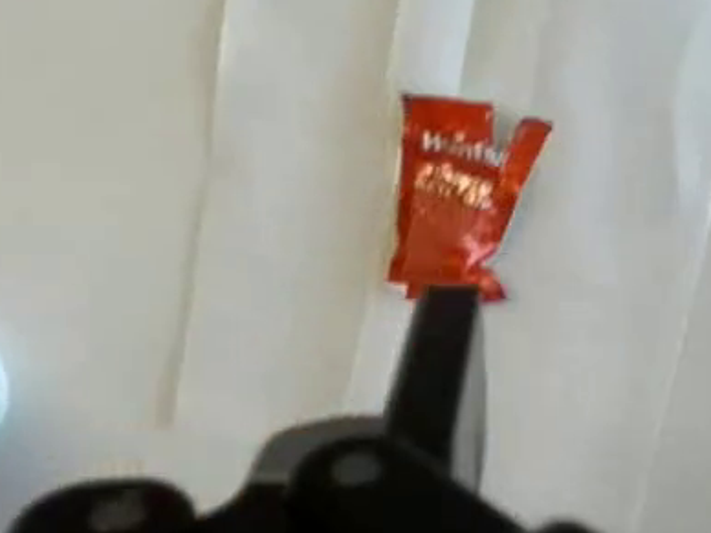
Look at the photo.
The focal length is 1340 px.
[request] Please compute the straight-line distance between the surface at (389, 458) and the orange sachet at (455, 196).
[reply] Around 29.1 centimetres.
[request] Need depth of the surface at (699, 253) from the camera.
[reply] Around 39.8 centimetres.
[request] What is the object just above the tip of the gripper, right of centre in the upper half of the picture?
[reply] It is a small red sachet with pale lettering on it.
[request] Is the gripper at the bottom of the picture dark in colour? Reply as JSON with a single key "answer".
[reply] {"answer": "yes"}
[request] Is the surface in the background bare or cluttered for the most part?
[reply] Mostly bare
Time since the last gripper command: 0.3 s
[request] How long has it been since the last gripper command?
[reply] It has been 0.3 s since the last gripper command.
